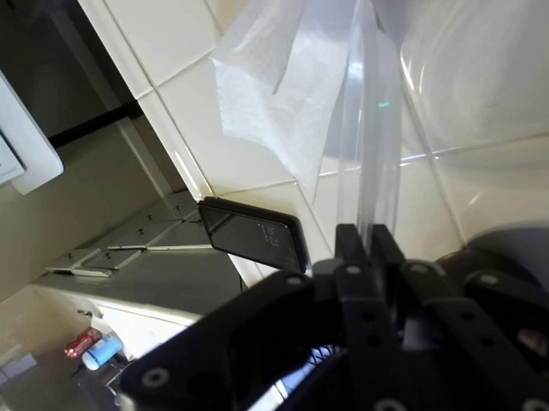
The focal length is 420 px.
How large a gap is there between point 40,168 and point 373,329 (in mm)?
1876

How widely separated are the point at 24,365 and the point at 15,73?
58.40 inches

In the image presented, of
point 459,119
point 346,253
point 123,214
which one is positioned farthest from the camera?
point 123,214

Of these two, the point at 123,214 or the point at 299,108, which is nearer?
the point at 299,108

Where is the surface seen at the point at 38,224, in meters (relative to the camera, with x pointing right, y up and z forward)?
(-1.184, -0.096, 2.129)

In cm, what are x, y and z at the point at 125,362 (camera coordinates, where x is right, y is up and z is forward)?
(-53.4, -56.6, 151.6)

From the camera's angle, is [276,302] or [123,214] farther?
[123,214]

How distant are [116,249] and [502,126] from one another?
1.785m

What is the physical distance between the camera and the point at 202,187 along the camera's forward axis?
56.9 cm

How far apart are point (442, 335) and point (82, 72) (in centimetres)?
264.6

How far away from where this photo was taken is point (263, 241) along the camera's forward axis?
525 millimetres

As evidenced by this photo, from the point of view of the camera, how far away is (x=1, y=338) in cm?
207.1

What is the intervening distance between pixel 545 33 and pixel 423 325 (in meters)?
0.224

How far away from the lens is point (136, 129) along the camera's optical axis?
2.438 m

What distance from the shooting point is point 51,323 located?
2.197 m

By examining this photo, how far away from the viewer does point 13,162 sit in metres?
1.765

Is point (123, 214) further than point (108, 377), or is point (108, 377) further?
point (123, 214)

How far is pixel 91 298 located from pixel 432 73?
4.554 feet

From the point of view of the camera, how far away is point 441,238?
1.195 feet

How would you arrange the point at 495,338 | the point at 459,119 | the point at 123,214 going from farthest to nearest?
the point at 123,214 > the point at 459,119 > the point at 495,338

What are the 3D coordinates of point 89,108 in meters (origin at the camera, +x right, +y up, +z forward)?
(-1.038, 0.548, 2.382)

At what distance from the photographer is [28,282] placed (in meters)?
2.115

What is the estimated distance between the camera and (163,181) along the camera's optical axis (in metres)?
2.523
